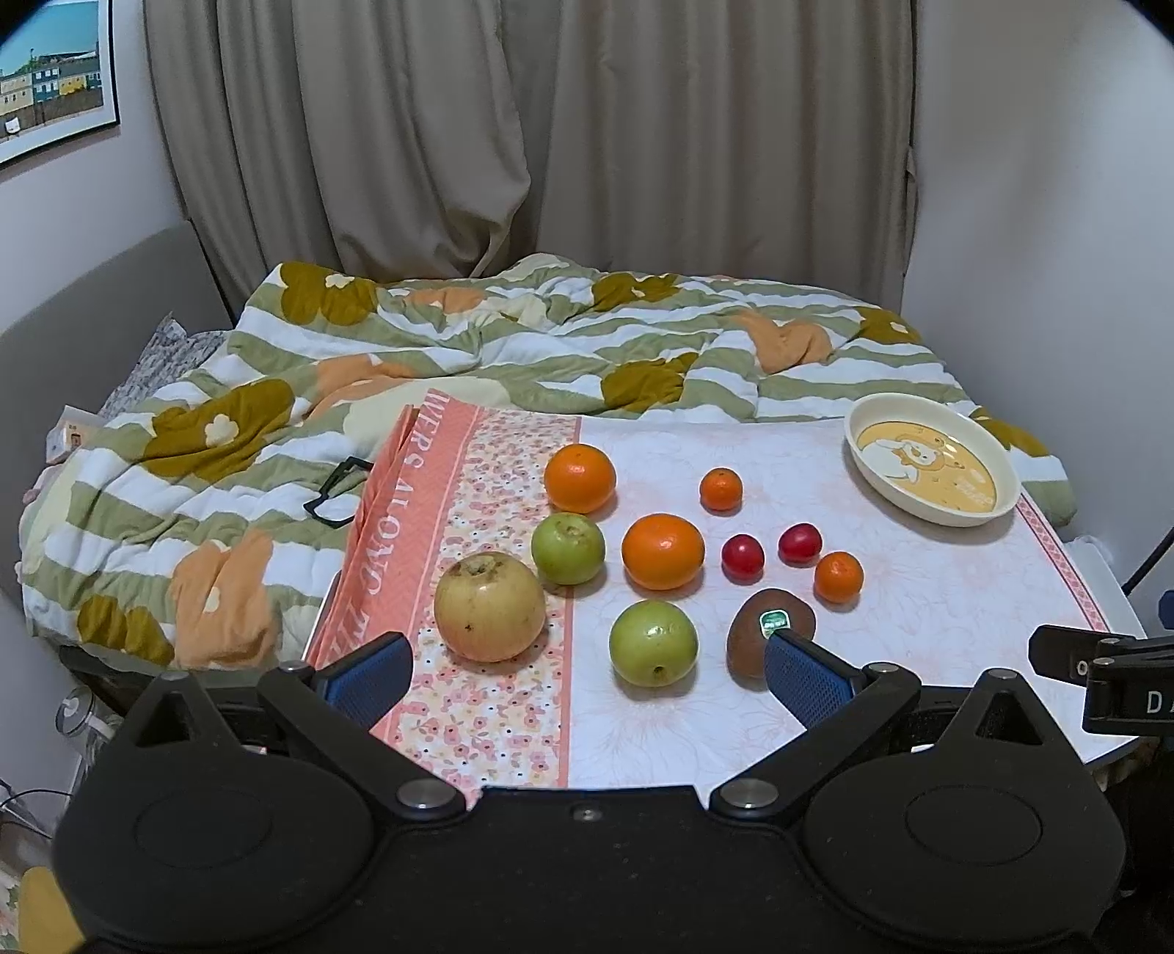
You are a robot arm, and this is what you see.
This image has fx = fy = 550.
Input: Assuming the axes x right, y down, z forward, what is the location of the green apple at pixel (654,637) in mm relative to the camera?
Output: (39, 73, 314)
Input: Relative to the camera, where is the brown kiksticker kiwi? Axes are x right, y down, z forward; units are mm.
Output: (113, 62, 326)
